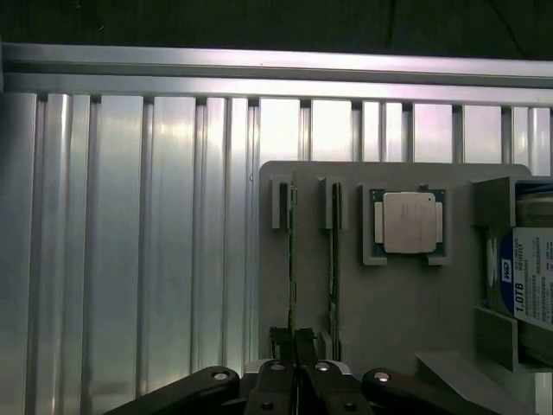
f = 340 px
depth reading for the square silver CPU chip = 23.8cm.
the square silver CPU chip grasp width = 3.8cm.
